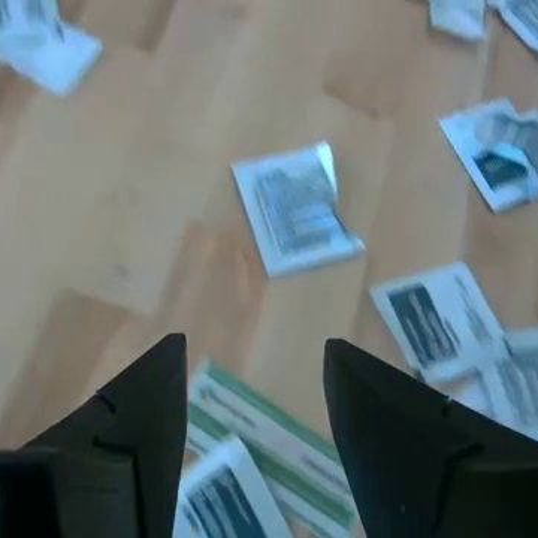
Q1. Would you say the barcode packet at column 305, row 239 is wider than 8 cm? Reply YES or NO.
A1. NO.

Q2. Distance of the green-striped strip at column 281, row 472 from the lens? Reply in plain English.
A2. Looking through the camera, the green-striped strip at column 281, row 472 is about 19.6 cm away.

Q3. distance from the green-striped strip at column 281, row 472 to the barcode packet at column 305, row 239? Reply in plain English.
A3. The estimated distance from the barcode packet at column 305, row 239 to the green-striped strip at column 281, row 472 is 10.2 cm.

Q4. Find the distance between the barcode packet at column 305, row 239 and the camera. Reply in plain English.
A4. In this image, the depth of the barcode packet at column 305, row 239 is roughly 22.6 cm.

